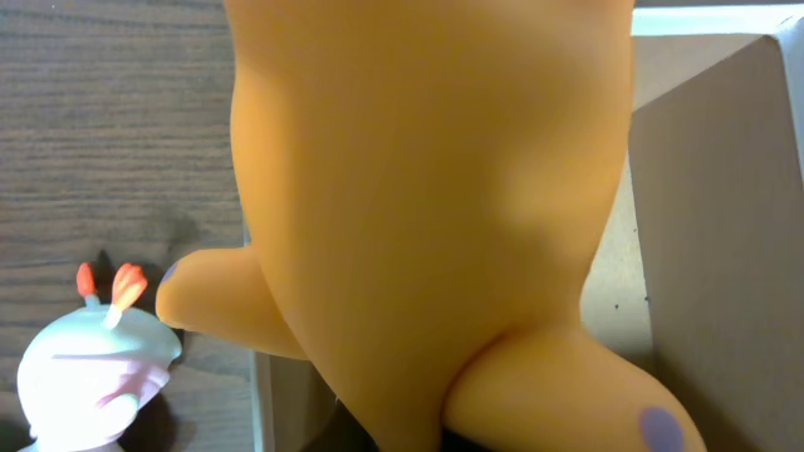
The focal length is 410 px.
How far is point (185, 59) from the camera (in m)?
0.220
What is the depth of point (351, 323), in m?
0.062
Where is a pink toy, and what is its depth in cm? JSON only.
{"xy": [98, 357], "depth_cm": 16.0}
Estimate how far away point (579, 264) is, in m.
0.064
